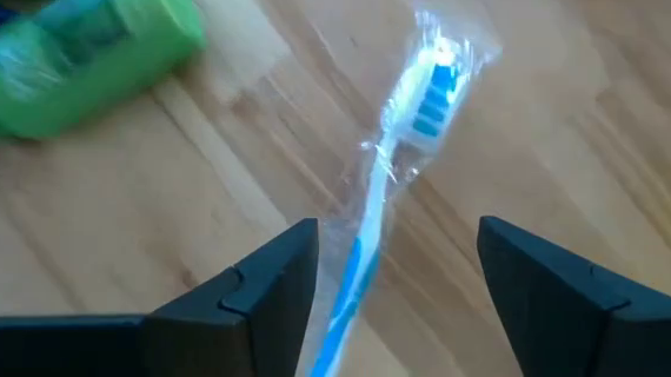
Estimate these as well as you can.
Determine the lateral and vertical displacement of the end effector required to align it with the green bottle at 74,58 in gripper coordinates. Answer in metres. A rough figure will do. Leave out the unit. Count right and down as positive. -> (-0.11, -0.04)
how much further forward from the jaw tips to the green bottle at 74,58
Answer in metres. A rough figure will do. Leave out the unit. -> 0.04
